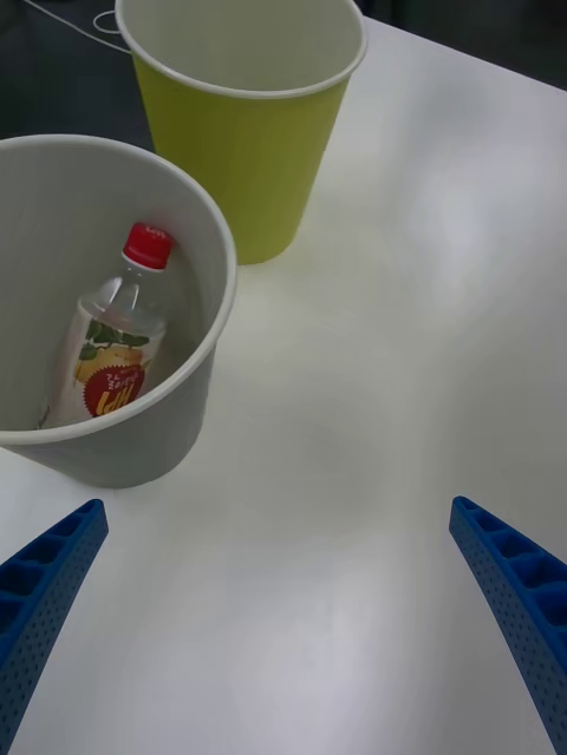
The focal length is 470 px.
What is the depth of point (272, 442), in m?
0.470
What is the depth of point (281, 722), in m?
0.370
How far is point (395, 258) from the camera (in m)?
0.596
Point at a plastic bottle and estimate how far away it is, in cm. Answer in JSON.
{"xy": [109, 349], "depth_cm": 34.7}
